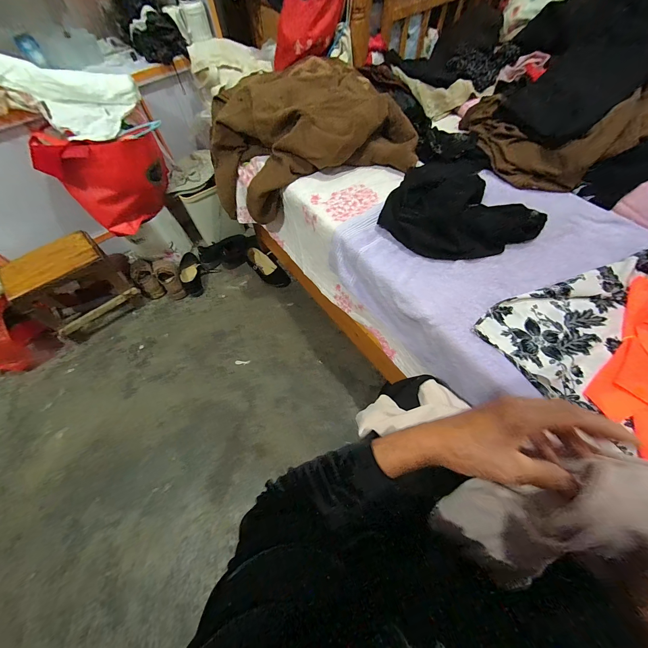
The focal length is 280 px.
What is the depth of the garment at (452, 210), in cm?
66.6
